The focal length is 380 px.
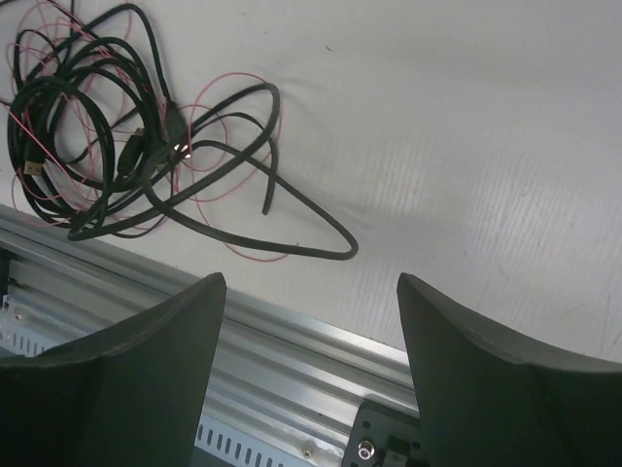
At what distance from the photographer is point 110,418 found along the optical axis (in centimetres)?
6.8

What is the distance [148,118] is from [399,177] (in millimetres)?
223

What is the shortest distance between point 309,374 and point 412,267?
12.8cm

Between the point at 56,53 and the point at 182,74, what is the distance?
0.466 feet

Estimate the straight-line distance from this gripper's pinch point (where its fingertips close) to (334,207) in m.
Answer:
0.154

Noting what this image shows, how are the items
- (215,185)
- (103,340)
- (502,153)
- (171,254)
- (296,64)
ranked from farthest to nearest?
(171,254), (215,185), (296,64), (502,153), (103,340)

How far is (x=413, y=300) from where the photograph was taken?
128 mm

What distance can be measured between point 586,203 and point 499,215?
0.052 m

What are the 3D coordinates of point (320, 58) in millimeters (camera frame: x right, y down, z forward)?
(6, -136, 286)

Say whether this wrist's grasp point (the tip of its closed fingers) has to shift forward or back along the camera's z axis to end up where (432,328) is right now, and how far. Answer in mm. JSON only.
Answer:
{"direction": "back", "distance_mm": 42}

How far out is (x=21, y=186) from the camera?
40.3cm

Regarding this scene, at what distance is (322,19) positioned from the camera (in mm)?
282

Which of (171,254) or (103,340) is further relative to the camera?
(171,254)

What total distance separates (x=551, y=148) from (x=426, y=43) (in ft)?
0.361

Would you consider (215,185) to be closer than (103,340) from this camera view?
No

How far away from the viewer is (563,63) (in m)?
0.238

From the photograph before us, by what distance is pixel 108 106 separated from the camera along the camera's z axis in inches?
13.92

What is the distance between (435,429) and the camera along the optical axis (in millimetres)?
105

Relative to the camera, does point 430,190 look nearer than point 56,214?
Yes

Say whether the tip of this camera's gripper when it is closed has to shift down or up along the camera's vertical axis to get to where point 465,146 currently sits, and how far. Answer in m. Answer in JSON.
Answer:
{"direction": "up", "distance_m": 0.082}

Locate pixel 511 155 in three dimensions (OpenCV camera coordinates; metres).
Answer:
(0.134, -0.056, 0.254)

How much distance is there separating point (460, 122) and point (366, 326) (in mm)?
166

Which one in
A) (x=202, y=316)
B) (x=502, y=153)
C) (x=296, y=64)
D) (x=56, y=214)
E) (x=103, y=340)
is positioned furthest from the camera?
(x=56, y=214)

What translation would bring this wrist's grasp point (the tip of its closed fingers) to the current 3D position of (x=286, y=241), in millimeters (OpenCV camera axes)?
(-20, -15, 164)

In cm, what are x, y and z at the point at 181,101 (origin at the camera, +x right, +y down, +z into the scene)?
(-11.4, -11.9, 32.9)

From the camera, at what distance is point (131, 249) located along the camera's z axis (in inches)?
14.45

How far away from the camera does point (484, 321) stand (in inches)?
3.73
